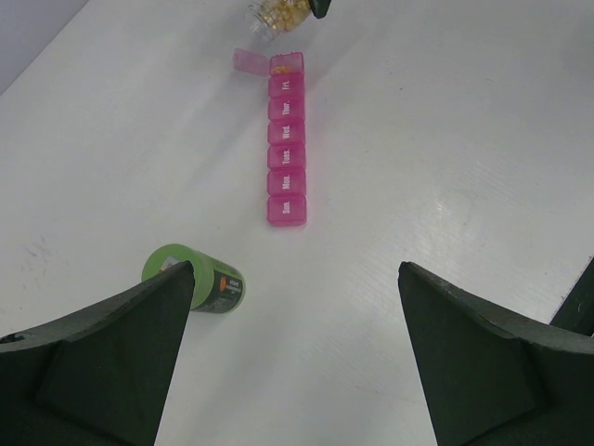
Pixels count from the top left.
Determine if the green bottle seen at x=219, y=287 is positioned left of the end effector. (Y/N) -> Y.
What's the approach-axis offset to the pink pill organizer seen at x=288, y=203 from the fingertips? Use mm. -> Projected onto the approach axis, the distance from the fingertips to the pink pill organizer seen at x=288, y=203 comes to 166 millimeters.
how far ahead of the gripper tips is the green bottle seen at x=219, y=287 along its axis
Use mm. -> Moving straight along its axis, the tool tip reaches the level of the green bottle seen at x=219, y=287 after 73 millimeters.
